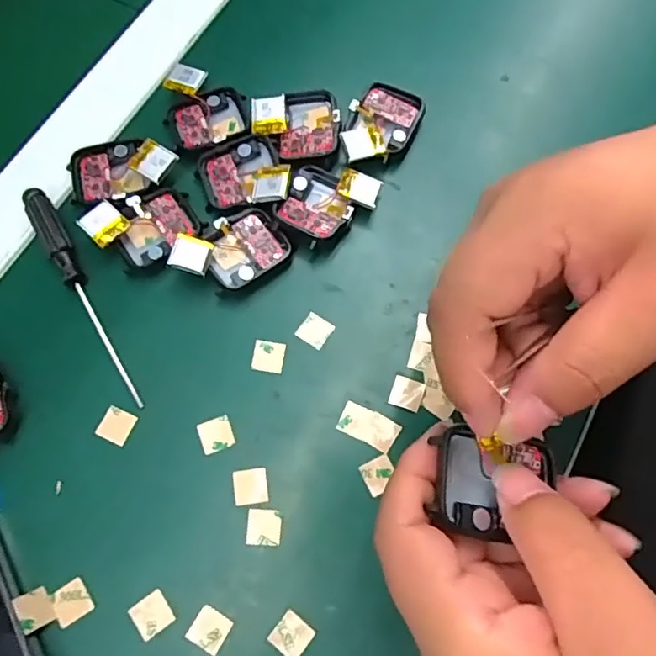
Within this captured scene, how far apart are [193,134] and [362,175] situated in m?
0.098

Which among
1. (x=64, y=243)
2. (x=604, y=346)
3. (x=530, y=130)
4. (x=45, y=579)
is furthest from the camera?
(x=530, y=130)

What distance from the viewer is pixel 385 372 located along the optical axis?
287mm

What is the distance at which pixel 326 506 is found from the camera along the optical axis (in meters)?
0.266

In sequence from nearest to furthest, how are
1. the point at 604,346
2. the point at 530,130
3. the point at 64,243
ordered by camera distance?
the point at 604,346 → the point at 64,243 → the point at 530,130

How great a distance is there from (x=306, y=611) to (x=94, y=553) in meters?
0.098

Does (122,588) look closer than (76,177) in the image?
Yes

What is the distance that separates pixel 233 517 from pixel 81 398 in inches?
3.78

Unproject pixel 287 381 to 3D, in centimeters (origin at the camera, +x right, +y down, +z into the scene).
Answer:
(-2.0, 2.7, 28.4)

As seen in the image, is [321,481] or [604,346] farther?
[321,481]

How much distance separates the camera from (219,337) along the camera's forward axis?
290 millimetres

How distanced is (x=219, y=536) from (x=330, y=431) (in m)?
0.069

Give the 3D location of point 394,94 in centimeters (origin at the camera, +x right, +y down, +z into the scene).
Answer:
(3.8, -13.5, 33.1)

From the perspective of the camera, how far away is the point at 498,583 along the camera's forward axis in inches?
7.05

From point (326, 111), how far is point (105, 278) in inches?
6.10

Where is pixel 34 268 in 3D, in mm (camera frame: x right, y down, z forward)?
(-155, -31, 302)

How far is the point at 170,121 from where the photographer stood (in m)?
0.327

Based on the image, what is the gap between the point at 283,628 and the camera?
248 mm

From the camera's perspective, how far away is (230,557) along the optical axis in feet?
0.845

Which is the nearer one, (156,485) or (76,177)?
(156,485)

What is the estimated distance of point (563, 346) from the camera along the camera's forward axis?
0.180 meters

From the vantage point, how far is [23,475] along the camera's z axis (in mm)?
266

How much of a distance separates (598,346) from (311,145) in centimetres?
20.2
